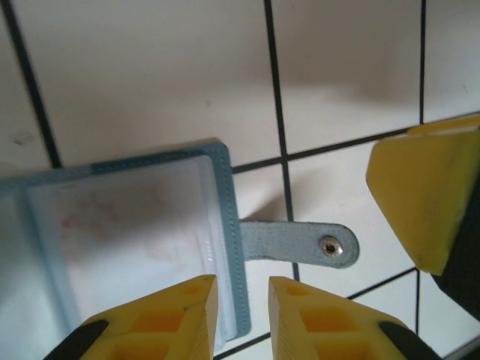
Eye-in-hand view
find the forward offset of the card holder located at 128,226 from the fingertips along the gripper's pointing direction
about 3.0 centimetres
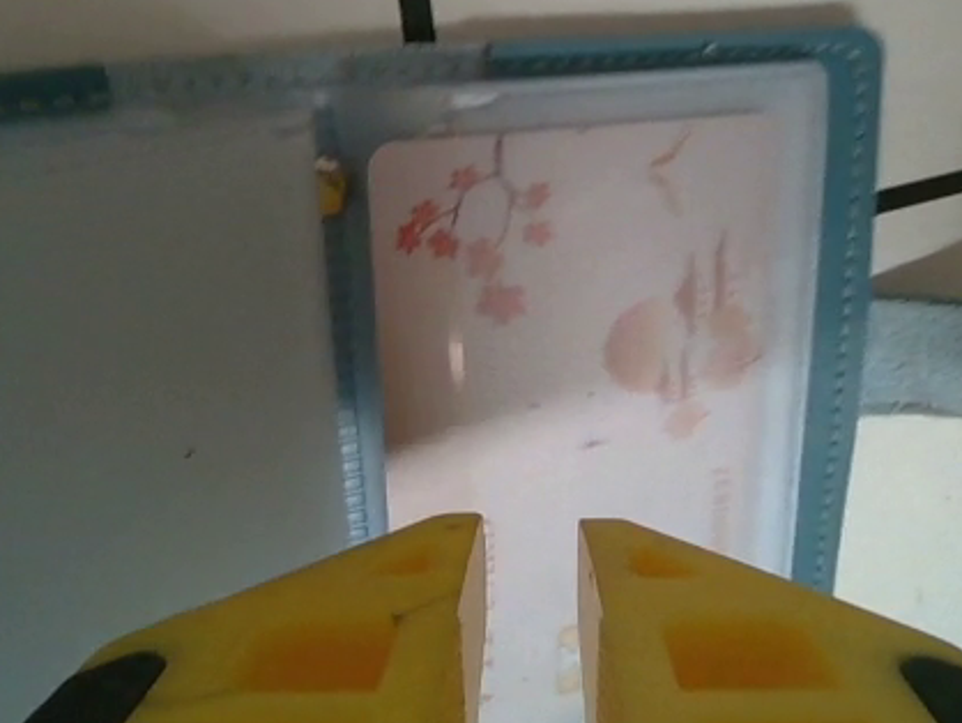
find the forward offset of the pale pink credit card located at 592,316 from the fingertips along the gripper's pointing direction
about 3.1 centimetres
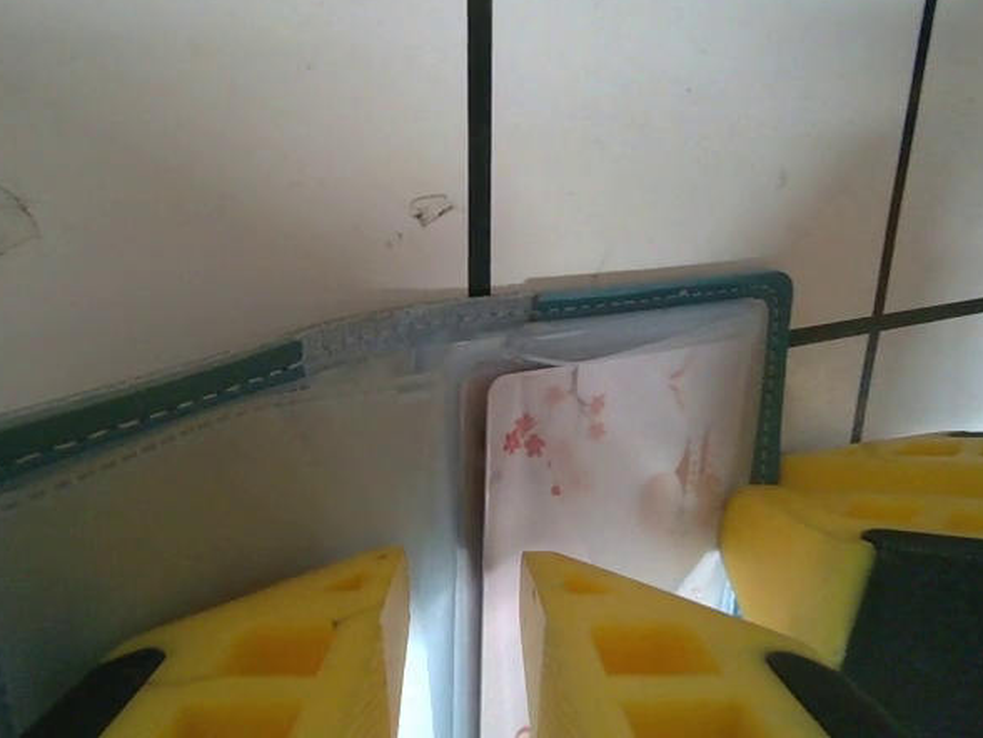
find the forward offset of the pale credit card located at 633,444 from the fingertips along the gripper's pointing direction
about 2.6 centimetres
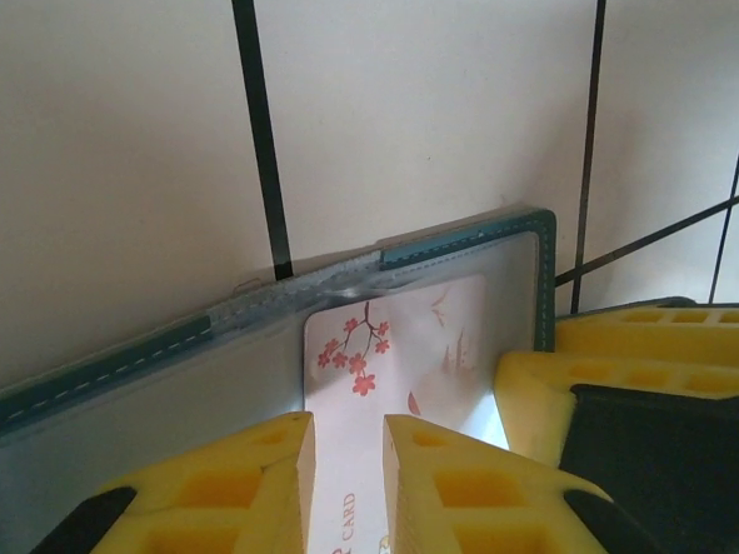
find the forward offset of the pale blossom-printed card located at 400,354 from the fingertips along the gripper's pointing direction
about 2.9 centimetres
